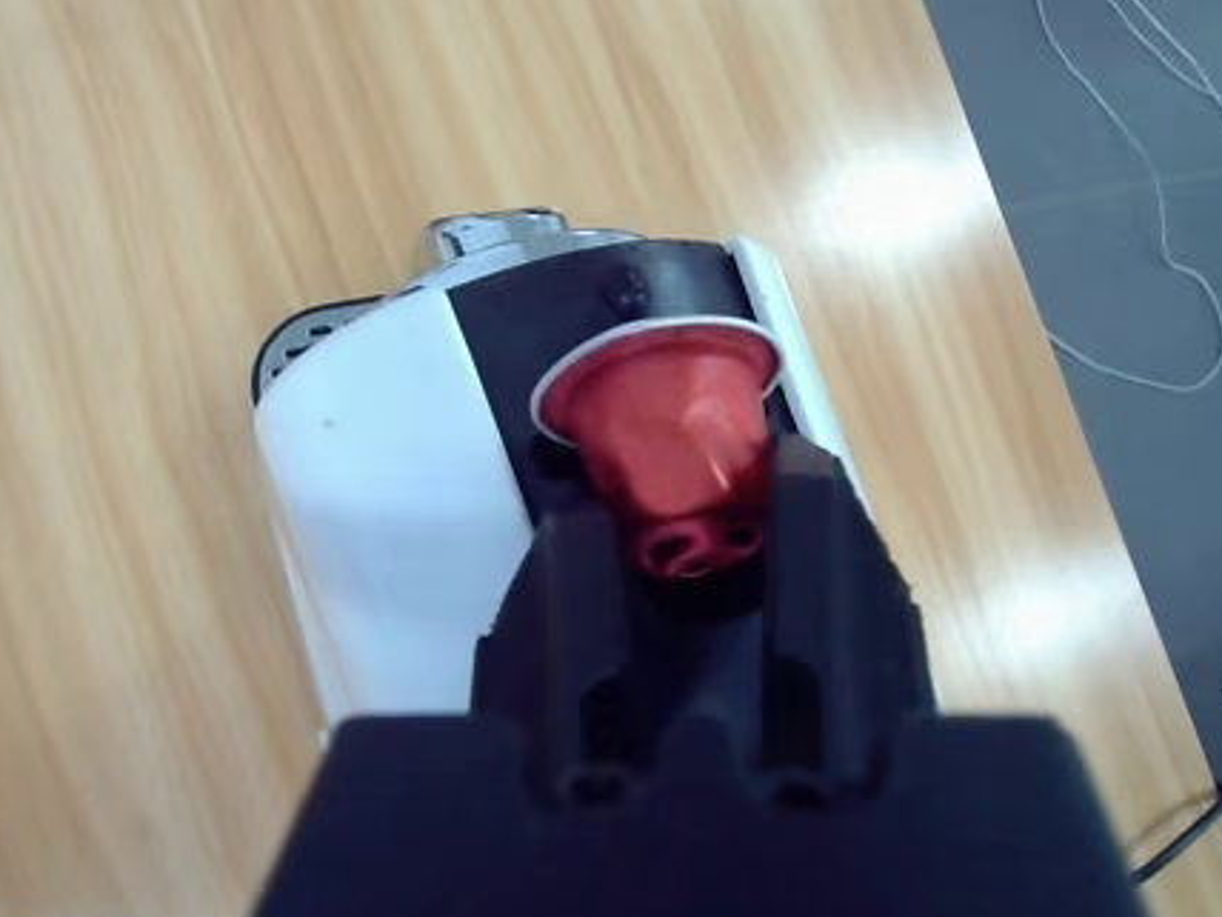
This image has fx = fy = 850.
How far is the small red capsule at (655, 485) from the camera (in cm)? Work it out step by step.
Real span: about 3.2 cm
Opposite edges: (655, 321), (655, 575)
Apparent span = 575 - 321 = 254 px
Distance from the camera = focal length * real span / apparent span = 850 * 3.2 / 254 = 10.7 cm
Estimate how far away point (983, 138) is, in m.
1.633
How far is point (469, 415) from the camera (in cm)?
11.6
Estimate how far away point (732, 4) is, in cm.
43.2
